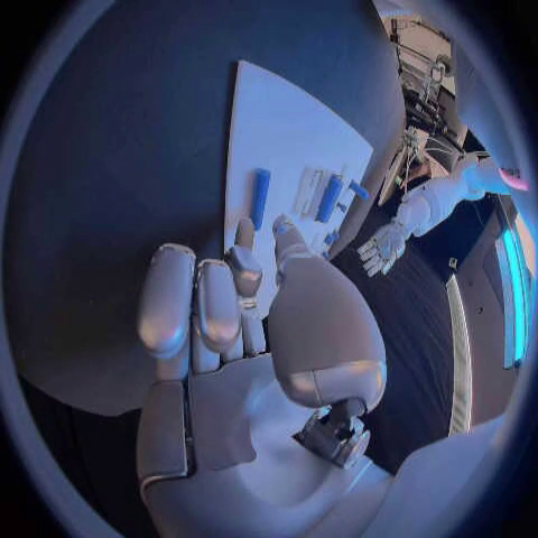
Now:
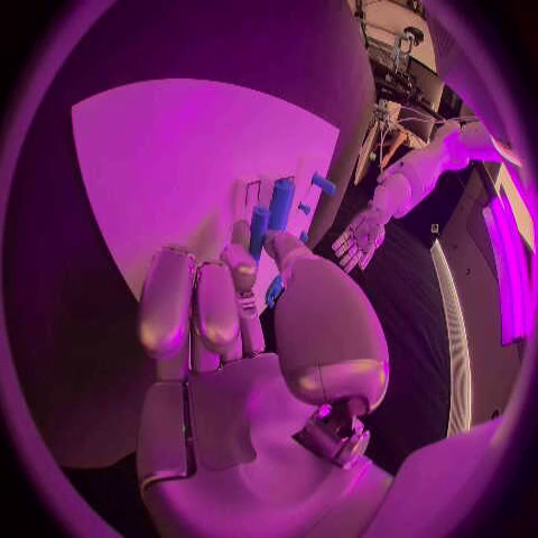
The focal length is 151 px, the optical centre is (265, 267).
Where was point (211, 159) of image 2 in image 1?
[298, 141]
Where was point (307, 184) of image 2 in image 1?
[346, 186]
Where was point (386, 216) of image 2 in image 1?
[406, 232]
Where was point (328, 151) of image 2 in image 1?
[364, 164]
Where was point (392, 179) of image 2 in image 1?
[415, 200]
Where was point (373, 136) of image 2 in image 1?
[401, 160]
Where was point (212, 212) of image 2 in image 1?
[289, 179]
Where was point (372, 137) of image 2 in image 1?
[399, 161]
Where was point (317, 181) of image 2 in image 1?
[353, 186]
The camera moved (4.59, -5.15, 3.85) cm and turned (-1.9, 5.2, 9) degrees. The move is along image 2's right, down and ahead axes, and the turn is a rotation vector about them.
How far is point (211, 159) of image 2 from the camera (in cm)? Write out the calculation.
Match in image 1: (298, 141)
Lens distortion: too large to triangulate
Depth ≈ 10.0 cm
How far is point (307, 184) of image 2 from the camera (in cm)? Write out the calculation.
Match in image 1: (346, 186)
Lens distortion: too large to triangulate
Depth ≈ 24.9 cm
